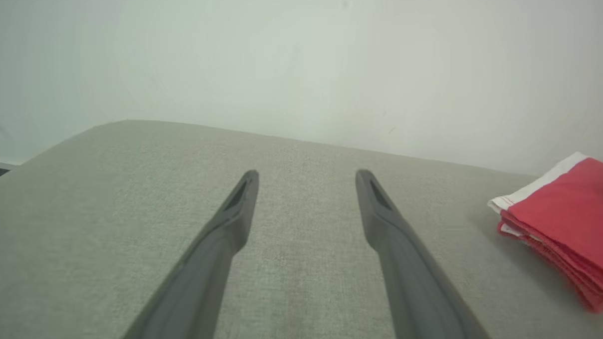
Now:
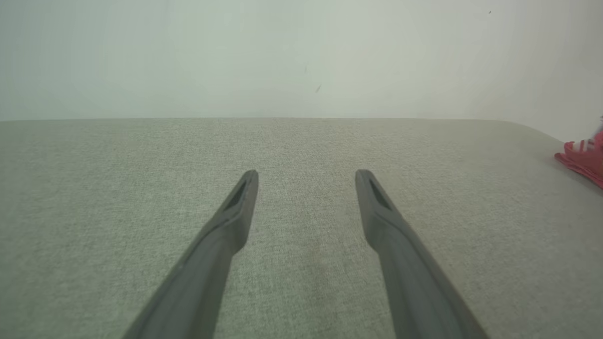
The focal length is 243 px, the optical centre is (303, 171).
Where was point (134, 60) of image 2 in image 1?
[264, 93]
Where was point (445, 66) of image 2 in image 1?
[518, 121]
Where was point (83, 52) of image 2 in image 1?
[233, 84]
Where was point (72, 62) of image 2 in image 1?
[224, 90]
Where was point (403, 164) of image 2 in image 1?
[460, 199]
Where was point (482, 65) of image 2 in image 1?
[558, 124]
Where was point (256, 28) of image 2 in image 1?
[354, 78]
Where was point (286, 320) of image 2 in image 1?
[373, 264]
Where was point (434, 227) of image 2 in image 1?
[474, 244]
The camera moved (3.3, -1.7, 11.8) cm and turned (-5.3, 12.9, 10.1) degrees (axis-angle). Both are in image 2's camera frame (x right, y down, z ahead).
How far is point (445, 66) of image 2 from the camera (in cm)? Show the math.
In image 1: (518, 121)
Lens distortion: too large to triangulate
Depth by eye: about 56.3 cm
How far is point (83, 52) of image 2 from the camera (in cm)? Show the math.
In image 1: (233, 84)
Lens distortion: too large to triangulate
Depth by eye: about 36.6 cm
